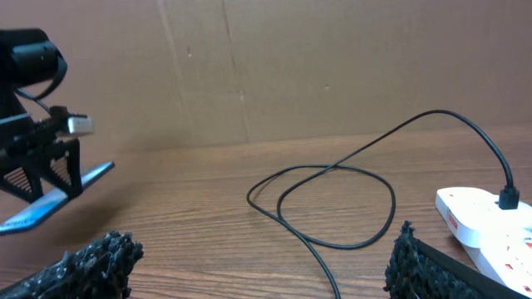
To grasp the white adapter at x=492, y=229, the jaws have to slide right.
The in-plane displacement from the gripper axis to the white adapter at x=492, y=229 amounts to 21.7 cm to the right and 10.5 cm down.
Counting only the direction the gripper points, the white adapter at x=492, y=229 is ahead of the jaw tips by 12.9 cm.
